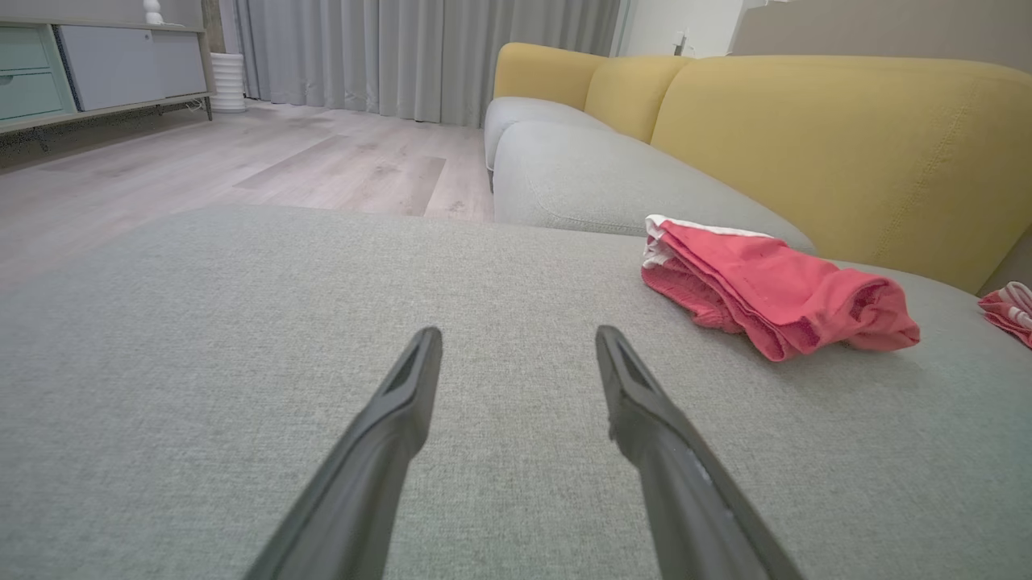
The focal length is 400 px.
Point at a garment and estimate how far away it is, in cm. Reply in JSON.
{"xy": [761, 291], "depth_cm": 26.1}
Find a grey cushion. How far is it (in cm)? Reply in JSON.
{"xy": [198, 351], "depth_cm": 21.1}
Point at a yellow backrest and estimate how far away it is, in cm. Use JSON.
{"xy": [875, 146], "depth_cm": 67.2}
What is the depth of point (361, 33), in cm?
304.8
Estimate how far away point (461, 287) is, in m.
0.30
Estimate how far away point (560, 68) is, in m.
2.52
